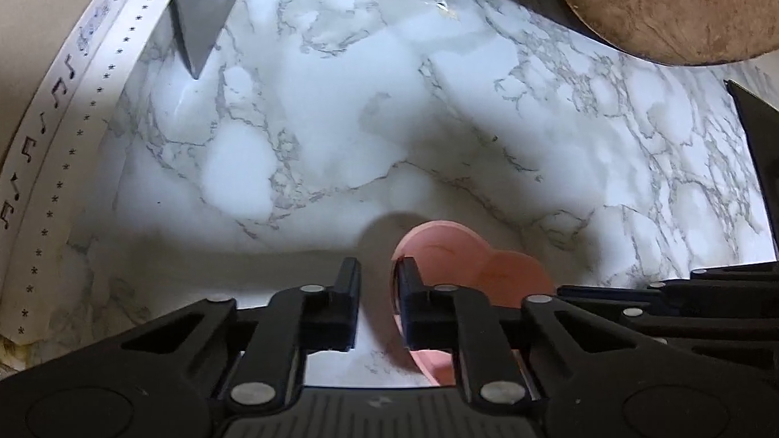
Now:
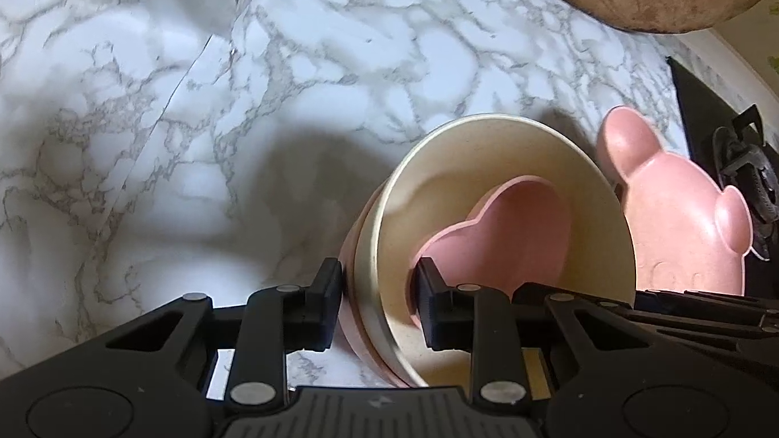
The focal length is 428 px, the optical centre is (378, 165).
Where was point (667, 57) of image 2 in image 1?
[725, 82]
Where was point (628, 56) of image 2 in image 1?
[696, 108]
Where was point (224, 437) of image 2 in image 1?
on the gripper
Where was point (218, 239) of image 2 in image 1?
out of view
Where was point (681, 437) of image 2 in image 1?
on the gripper
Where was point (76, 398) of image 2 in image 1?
on the gripper
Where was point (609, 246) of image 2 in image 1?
out of view
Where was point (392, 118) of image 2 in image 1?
out of view
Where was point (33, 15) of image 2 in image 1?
out of view
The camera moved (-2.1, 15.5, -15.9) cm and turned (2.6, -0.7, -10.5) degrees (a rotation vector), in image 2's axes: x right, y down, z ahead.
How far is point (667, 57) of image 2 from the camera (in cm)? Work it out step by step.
Match in image 1: (725, 82)
Lens distortion: too large to triangulate
Depth by eye ≈ 51.2 cm
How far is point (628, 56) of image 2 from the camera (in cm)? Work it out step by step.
Match in image 1: (696, 108)
Lens distortion: too large to triangulate
Depth by eye ≈ 46.6 cm
